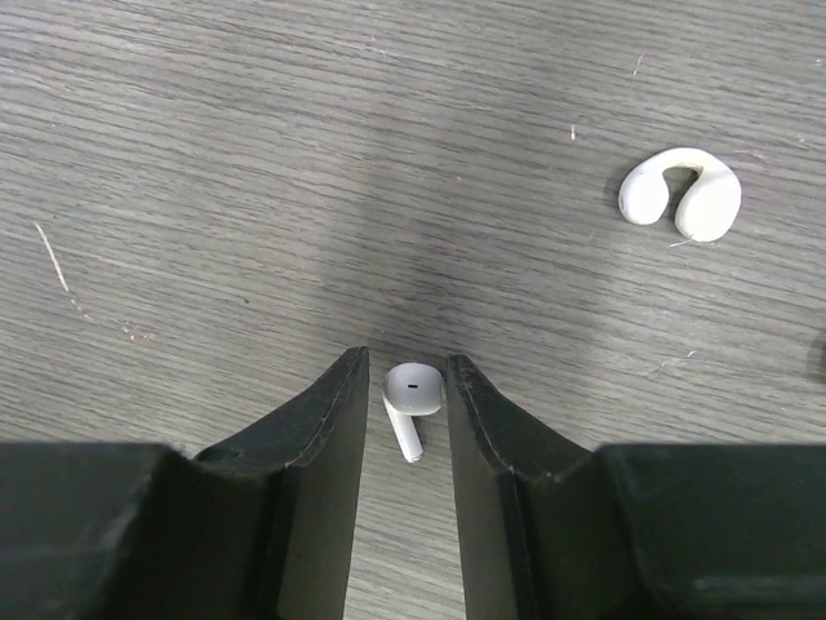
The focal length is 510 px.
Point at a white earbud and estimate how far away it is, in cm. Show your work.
Location: (411, 393)
Edge pixels: (412, 363), (412, 461)
Size in the image = 461 - 363 = 98 px
Physical size ~ 3.0 cm
Depth = focal length * physical size / size in the image = 510 * 3.0 / 98 = 15.6 cm
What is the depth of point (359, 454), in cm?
12.1
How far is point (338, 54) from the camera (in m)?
0.141
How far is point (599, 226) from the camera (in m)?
0.139
